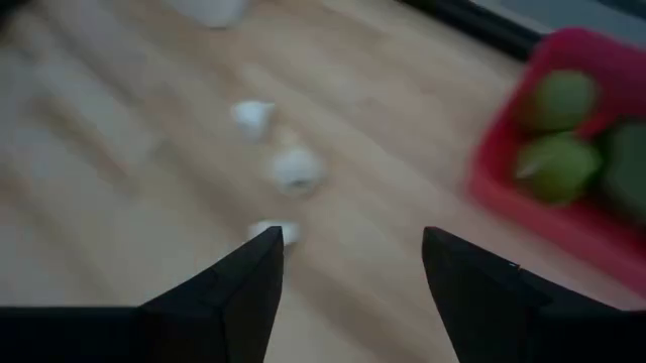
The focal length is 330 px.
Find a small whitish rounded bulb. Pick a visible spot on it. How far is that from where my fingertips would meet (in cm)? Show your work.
Where the fingertips would meet: pixel (358, 239), depth ≈ 10.9 cm
Small whitish rounded bulb: pixel (252, 112), depth ≈ 29.2 cm
Forward = object depth - fingertip depth = 29.2 - 10.9 = 18.3 cm
Right of the fingertips ≈ -7.6 cm
Down from the fingertips ≈ -8.2 cm
Distance = √(forward² + right² + down²) = √(18.3² + (-7.6)² + (-8.2)²) = 21.4 cm
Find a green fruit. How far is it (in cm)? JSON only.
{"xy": [557, 161], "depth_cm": 21.4}
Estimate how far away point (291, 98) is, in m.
0.32
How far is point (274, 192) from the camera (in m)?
0.29
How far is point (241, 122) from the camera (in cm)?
29.5
